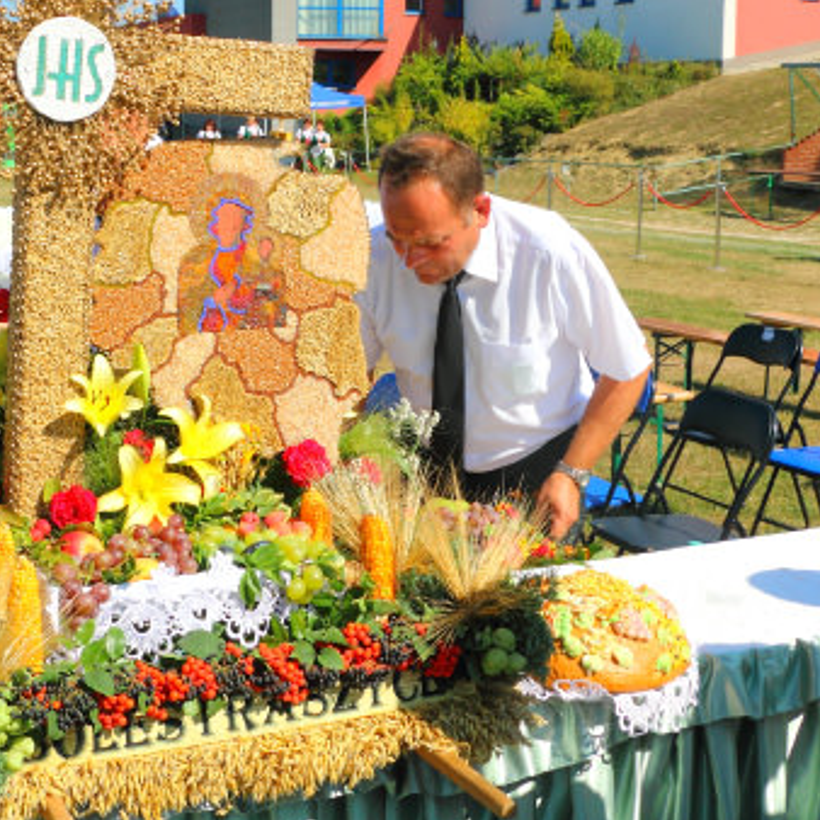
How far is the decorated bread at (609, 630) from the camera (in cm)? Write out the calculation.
Opposite edges: (550, 630), (685, 630)
True span ≈ 25.4 cm
Span in pixels = 685 - 550 = 135 px
Focal length ≈ 1220 px
Depth = focal length * true span / span in pixels = 1220 * 25.4 / 135 = 229.5 cm
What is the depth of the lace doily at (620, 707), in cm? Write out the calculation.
Opposite edges: (519, 688), (699, 669)
True span ≈ 34.4 cm
Span in pixels = sqrt((699 - 519)^2 + (688 - 669)^2) = 181 px
Depth = focal length * true span / span in pixels = 1220 * 34.4 / 181 = 231.9 cm
